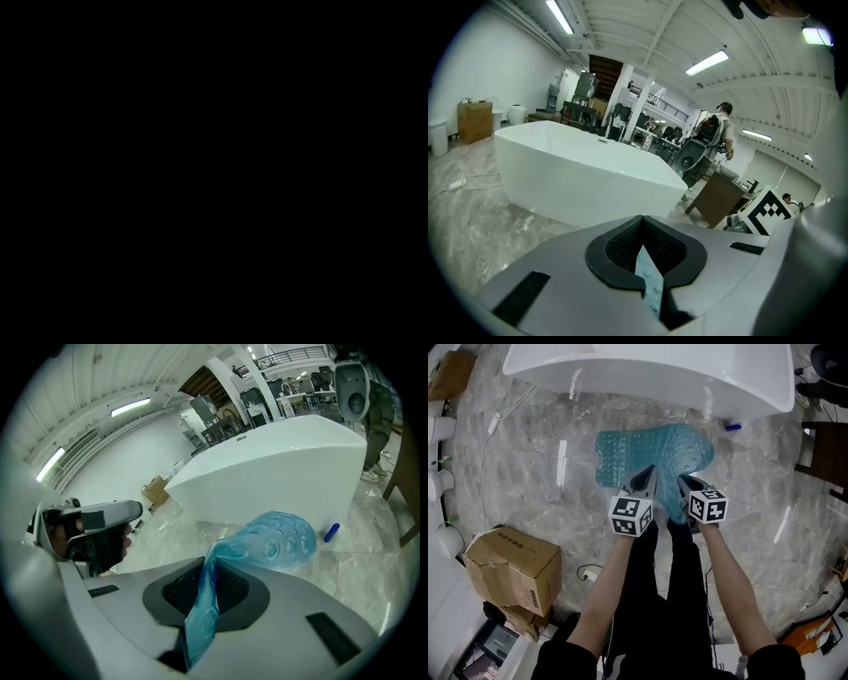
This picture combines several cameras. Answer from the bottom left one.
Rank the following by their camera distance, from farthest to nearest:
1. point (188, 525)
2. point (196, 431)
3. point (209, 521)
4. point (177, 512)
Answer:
1. point (196, 431)
2. point (177, 512)
3. point (188, 525)
4. point (209, 521)

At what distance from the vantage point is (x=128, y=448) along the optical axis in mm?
2329

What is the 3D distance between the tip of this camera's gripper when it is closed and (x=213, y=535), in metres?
0.89

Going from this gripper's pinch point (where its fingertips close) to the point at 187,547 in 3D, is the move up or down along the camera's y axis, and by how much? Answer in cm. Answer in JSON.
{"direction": "down", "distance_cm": 37.2}

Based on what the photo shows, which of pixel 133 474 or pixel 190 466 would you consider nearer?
pixel 190 466

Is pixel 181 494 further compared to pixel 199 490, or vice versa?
pixel 181 494

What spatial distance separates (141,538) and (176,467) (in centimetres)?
262.4

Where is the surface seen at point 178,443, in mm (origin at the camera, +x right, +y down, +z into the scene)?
(-1337, -2806, 3612)

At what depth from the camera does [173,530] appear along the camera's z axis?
1464 mm

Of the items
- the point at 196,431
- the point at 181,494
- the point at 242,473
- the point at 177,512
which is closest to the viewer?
the point at 242,473

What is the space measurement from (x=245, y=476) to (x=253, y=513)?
308 mm

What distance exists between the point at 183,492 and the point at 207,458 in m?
0.59

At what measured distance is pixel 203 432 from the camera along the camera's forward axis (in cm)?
245.2

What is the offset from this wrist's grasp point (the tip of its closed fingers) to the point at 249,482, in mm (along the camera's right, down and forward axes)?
(211, -192, 372)

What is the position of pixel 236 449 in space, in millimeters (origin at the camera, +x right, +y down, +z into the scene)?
(258, -587, 855)

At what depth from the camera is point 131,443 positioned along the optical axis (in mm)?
2356

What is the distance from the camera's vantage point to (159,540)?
1492mm

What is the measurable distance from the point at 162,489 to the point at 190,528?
196.8 cm

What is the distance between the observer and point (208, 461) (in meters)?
1.14

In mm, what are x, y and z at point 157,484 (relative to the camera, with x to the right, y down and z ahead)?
(-1460, -716, 2510)

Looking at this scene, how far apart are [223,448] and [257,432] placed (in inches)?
15.54

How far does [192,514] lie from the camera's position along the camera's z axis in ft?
3.86

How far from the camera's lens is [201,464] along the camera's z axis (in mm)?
1222

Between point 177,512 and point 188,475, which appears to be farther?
point 177,512

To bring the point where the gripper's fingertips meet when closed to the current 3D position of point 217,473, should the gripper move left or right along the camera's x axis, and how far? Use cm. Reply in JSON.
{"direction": "right", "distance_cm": 4.9}

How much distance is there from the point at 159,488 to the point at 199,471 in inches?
73.17

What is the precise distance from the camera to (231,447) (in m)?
0.89
